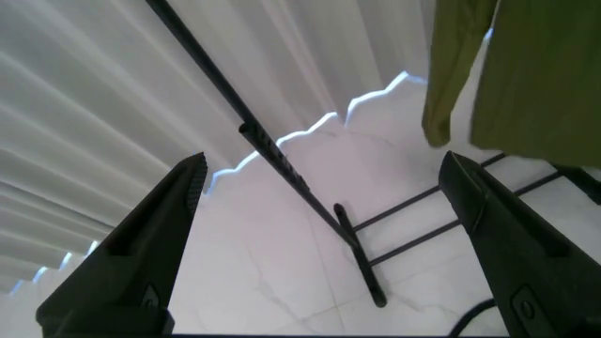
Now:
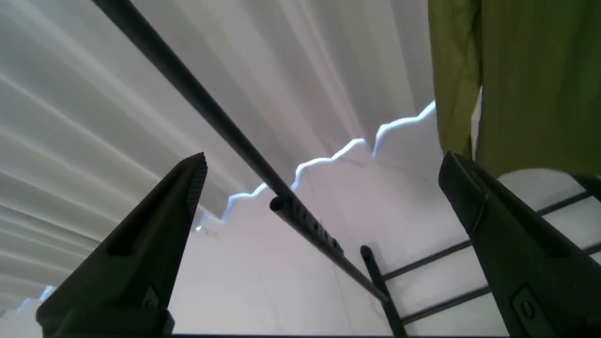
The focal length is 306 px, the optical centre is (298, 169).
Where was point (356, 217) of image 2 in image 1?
[330, 181]
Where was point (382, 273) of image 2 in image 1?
[353, 225]
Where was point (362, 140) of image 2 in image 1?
[335, 113]
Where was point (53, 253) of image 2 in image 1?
[48, 232]
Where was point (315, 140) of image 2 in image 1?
[291, 115]
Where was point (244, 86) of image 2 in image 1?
[224, 62]
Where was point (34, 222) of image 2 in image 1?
[29, 199]
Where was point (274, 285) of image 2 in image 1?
[258, 246]
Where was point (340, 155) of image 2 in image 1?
[315, 128]
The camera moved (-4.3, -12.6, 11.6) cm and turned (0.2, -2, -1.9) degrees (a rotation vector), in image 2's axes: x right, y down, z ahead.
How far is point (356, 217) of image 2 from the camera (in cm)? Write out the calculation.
Match in image 1: (330, 181)
Lens distortion: small
Corrected for the turn = (330, 181) rotated by (-0.2, 2, 1.9) degrees = (340, 183)
Disparity in y = 183 - 217 = -34 px
Pixels from centre = 183 - 169 = 14 px
Depth = (focal length · move down - pixels from centre · move ahead) / disparity = (306 · (-12.6) - 14 · 11.6) / (-34) = (-3855.6 - 162.4) / (-34) = -4018 / (-34) = 118.2 cm
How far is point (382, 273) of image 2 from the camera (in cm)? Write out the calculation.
Match in image 1: (353, 225)
Lens distortion: small
Corrected for the turn = (353, 225) rotated by (-0.2, 2, 1.9) degrees = (362, 228)
Disparity in y = 228 - 273 = -45 px
Pixels from centre = 228 - 169 = 59 px
Depth = (focal length · move down - pixels from centre · move ahead) / disparity = (306 · (-12.6) - 59 · 11.6) / (-45) = (-3855.6 - 684.4) / (-45) = -4540 / (-45) = 100.9 cm
